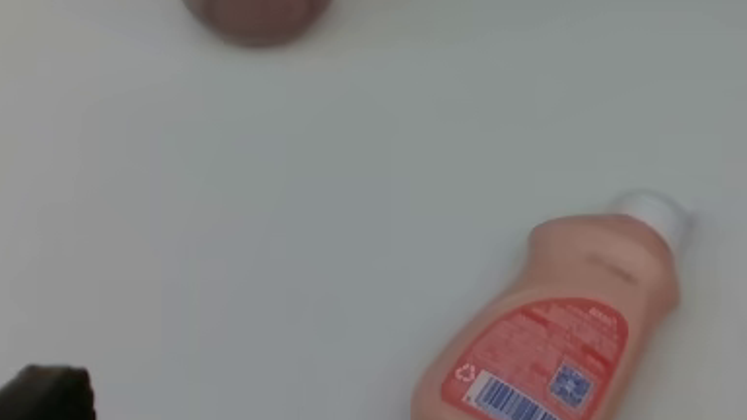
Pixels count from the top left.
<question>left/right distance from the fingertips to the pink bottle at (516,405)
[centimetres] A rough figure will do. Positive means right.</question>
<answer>+3</answer>
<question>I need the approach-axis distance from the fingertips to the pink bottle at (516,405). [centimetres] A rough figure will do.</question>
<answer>19</answer>
